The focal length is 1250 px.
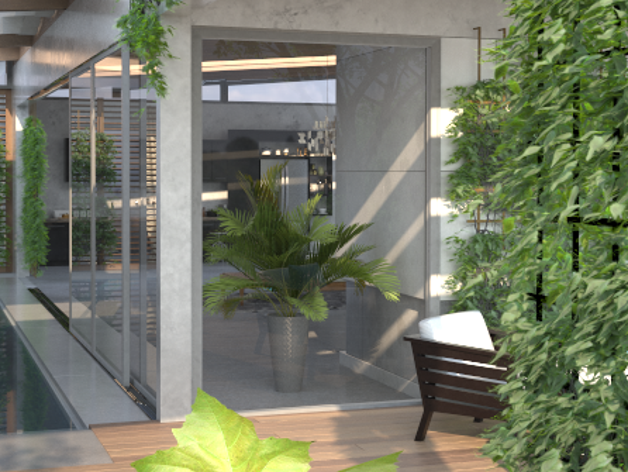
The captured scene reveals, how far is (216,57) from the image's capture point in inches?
334

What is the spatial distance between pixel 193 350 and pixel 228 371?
302mm

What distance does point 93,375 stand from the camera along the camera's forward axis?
10.6 m

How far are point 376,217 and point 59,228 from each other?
47.8 feet

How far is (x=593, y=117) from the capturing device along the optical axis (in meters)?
2.95

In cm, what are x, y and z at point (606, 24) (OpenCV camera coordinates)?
(69, -50, 290)

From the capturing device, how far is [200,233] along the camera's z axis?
27.7 ft

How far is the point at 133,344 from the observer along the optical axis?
10.1m

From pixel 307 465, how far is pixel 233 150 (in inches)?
297

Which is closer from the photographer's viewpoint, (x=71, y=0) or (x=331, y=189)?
(x=331, y=189)

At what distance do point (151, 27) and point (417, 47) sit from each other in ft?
6.69

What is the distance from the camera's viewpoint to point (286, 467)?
1.03 m

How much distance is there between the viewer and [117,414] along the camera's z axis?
8.86m

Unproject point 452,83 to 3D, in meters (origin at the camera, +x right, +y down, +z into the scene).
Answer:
(1.01, -1.10, 8.98)

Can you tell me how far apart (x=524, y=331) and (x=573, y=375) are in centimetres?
23

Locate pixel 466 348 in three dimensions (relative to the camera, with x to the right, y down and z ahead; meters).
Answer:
(0.92, 0.68, 7.52)

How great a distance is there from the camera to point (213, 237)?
853cm

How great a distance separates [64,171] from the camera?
75.5 feet

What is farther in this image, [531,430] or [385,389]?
[385,389]

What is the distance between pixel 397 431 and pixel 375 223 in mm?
1575

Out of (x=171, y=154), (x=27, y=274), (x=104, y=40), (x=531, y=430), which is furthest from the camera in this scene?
(x=27, y=274)

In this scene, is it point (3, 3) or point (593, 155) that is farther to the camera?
point (3, 3)

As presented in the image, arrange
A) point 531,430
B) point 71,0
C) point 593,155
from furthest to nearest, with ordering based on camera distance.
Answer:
point 71,0, point 531,430, point 593,155
